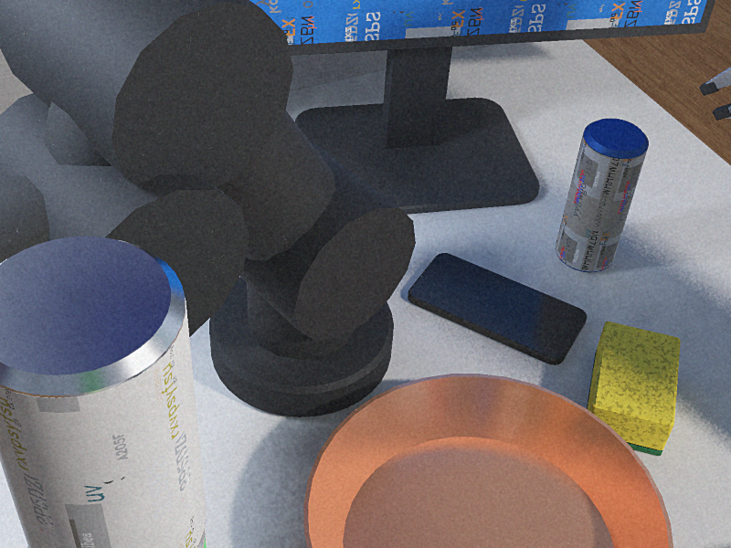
Input: For this image, is the can at <600, 194> less than 40 cm away from the camera?
Output: nope
Input: For this image, is the spot at <345, 188> less than 30 cm away from the camera?
Output: nope
Input: For this image, is the monitor at <417, 79> less than 40 cm away from the camera?
Output: nope
Input: For this image, is the sponge at <636, 384> less than 200 cm away from the camera?
Output: yep
Input: For this image, is the phone at <498, 308> less than 40 cm away from the camera?
Output: nope
Input: For this image, is the spot at <693, 53> less than 190 cm away from the camera?
Output: nope
Input: Range to the spot at <471, 100>? Tell me briefly.
Output: Estimated at 106.5 cm.
